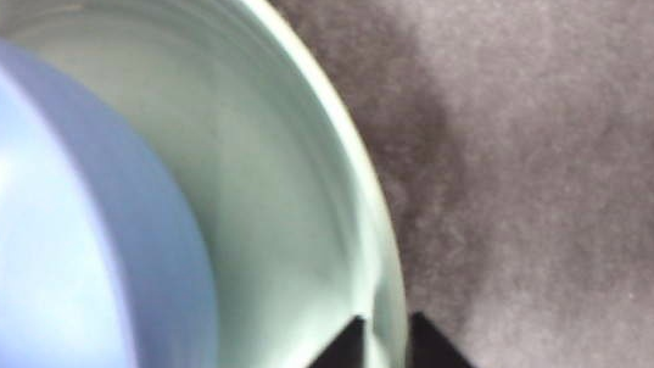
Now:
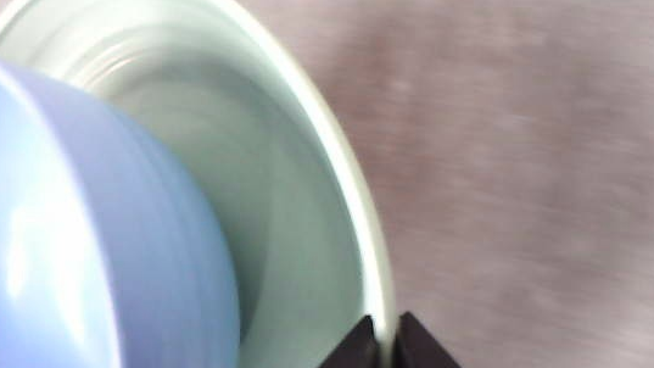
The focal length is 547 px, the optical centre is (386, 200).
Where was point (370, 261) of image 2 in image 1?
moved
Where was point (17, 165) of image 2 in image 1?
out of view
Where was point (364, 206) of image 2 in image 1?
moved
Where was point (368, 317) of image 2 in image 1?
on the gripper
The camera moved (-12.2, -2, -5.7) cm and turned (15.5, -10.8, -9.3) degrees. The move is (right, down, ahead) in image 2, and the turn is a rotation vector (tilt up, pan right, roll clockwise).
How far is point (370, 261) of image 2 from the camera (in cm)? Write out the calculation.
In image 1: it moved, so can't triangulate
Depth by eye ~ 11.4 cm
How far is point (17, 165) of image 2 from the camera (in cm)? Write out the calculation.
In image 1: out of view, so can't triangulate
Depth by eye ~ 16.5 cm
